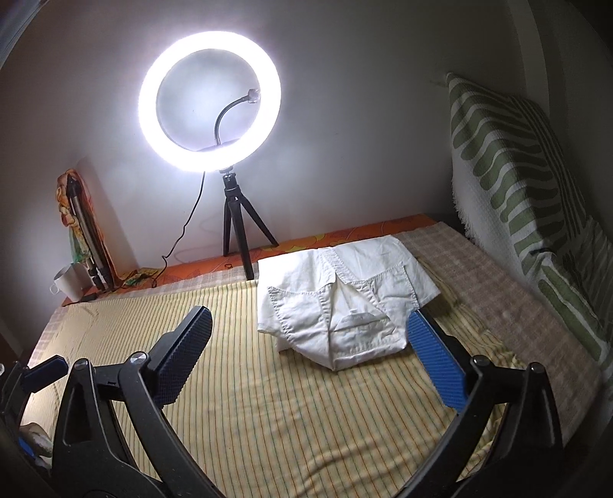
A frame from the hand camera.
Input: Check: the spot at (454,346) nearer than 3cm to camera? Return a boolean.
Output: False
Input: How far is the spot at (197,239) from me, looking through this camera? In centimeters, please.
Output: 52cm
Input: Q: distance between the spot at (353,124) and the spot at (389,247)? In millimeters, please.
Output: 274mm
